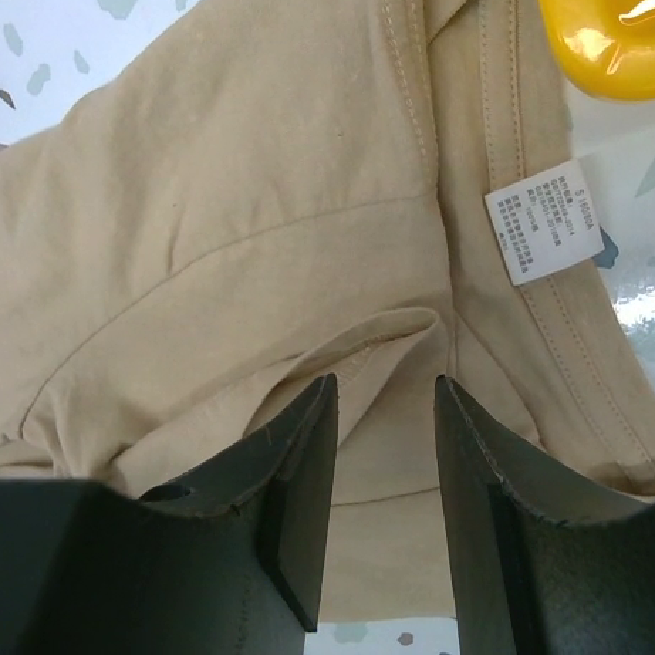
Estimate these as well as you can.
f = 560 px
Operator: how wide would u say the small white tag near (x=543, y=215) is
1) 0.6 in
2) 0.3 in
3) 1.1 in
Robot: 3
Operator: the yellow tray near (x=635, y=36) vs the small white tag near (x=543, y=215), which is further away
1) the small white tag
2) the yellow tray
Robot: 1
